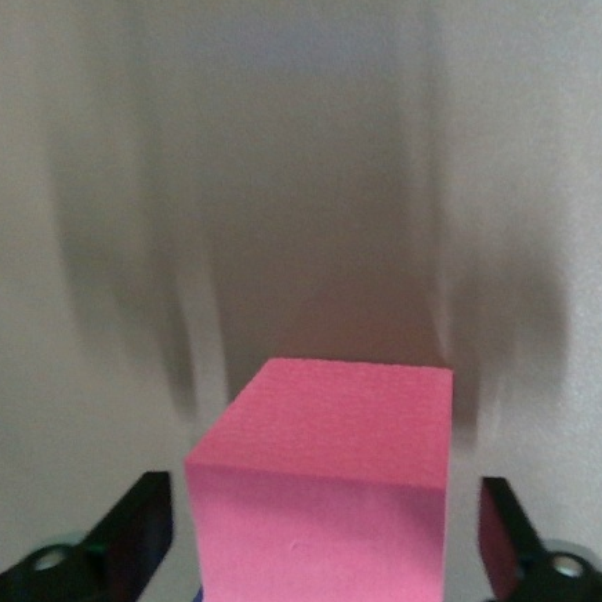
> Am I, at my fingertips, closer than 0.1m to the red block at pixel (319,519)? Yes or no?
yes
